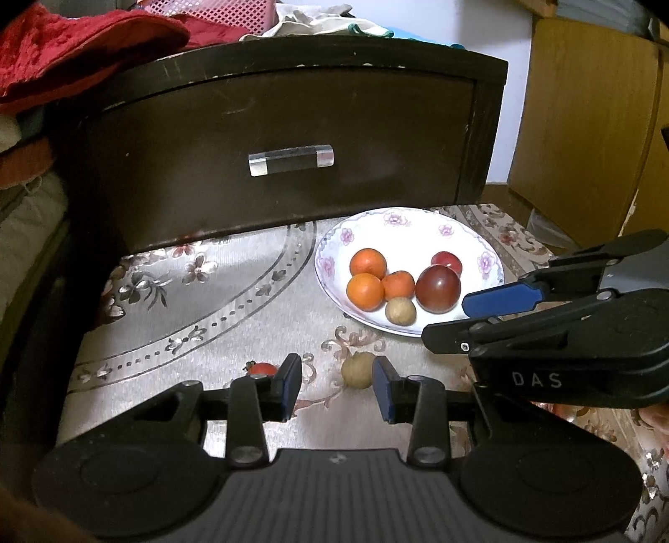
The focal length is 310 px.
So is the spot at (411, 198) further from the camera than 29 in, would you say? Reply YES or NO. NO.
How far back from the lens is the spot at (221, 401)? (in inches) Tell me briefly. 3.6 in or so.
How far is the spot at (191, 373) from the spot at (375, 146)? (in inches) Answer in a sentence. It's about 11.8 in.
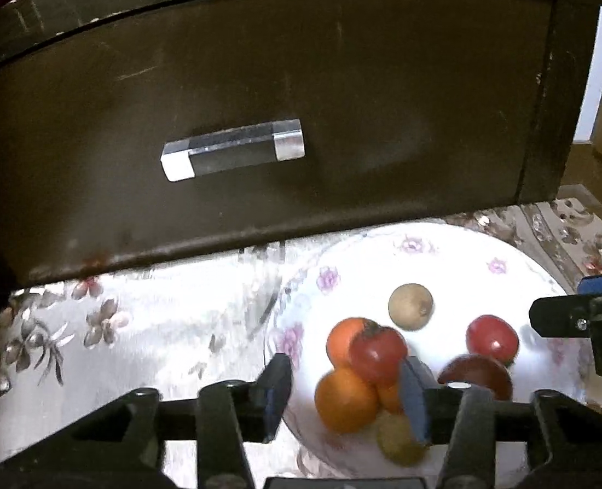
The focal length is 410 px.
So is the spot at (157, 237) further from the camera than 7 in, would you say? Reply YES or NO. YES.
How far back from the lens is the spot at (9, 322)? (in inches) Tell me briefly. 11.0 in or so.
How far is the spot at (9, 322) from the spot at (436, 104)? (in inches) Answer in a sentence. It's about 14.9 in.
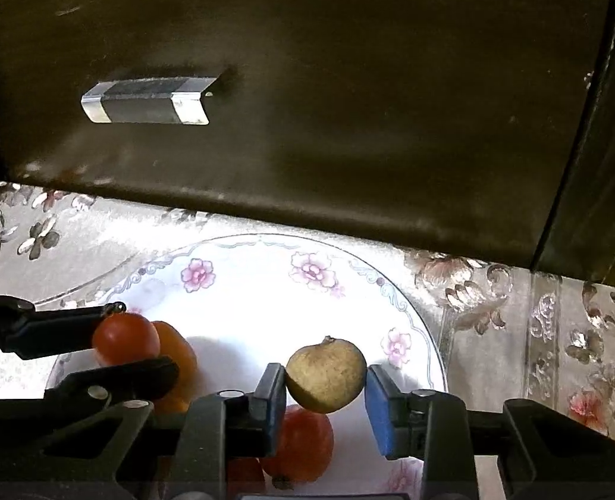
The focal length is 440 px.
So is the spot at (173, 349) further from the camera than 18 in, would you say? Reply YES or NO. NO.
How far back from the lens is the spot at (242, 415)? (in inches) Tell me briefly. 3.9 in or so.
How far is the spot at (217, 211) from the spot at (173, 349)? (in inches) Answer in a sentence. It's about 5.0 in.
